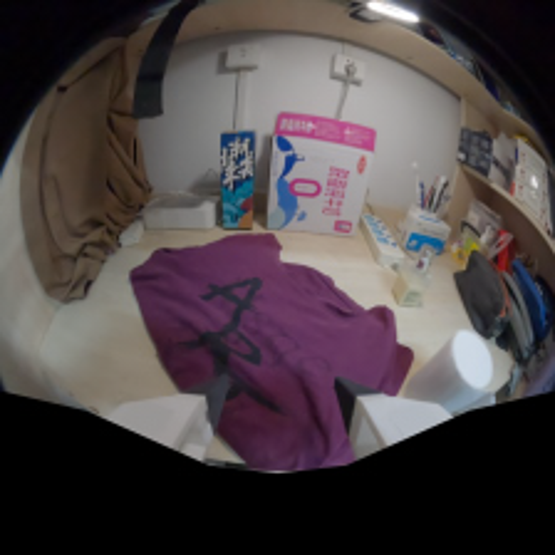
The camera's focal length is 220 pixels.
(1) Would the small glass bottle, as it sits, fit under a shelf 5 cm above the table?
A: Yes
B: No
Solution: B
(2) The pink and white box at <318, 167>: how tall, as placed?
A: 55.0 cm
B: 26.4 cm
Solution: B
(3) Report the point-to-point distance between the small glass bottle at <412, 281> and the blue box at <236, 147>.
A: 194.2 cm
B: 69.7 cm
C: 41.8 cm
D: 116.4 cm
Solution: C
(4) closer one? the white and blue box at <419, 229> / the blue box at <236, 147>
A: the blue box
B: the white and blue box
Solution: A
